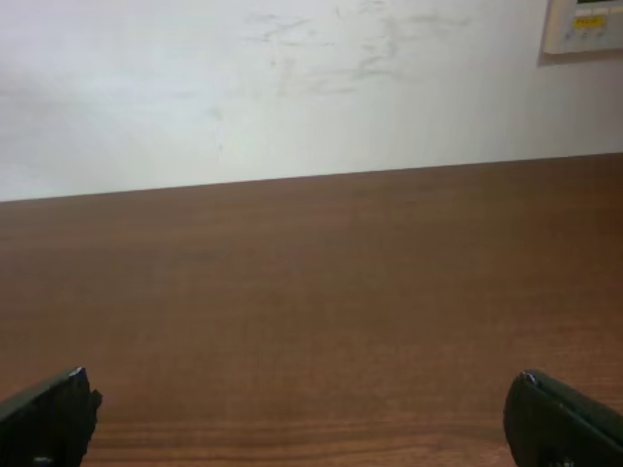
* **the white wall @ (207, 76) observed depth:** 55.5 centimeters.
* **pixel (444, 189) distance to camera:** 56.5 centimeters.
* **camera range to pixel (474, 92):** 58.1 centimeters.
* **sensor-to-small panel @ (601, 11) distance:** 52.7 centimeters.
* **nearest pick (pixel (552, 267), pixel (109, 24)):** Pixel (552, 267).
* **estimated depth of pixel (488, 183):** 57.4 centimeters.
